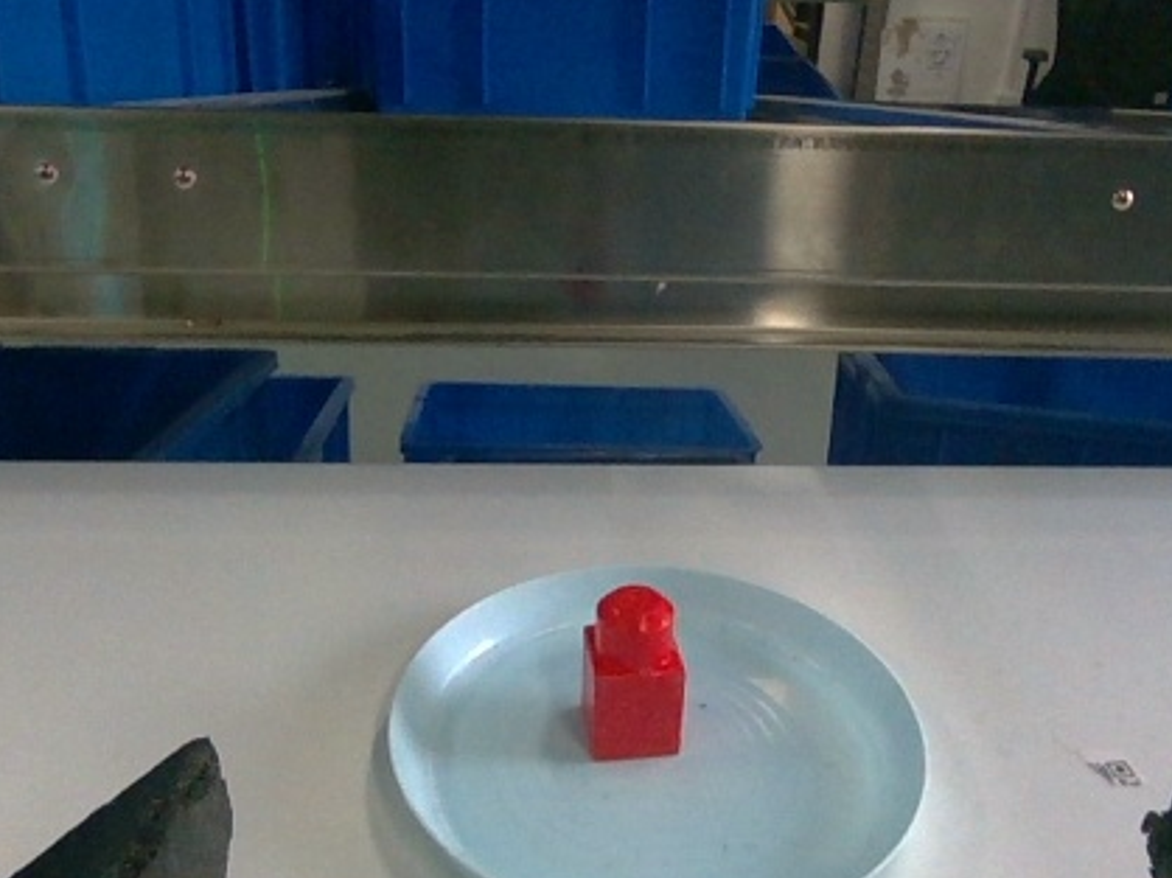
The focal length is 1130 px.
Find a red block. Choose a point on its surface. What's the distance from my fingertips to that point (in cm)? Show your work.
Where the fingertips would meet: at (695, 784), depth ≈ 10.1 cm
Red block: at (635, 674), depth ≈ 37.3 cm
Ahead = object depth - fingertip depth = 37.3 - 10.1 = 27.2 cm
Right of the fingertips ≈ 0.4 cm
Down from the fingertips ≈ 2.5 cm
Distance = √(ahead² + right² + down²) = √(27.2² + 0.4² + 2.5²) = 27.3 cm
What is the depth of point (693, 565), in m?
0.506
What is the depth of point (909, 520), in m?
0.549
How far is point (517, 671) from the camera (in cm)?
42.8
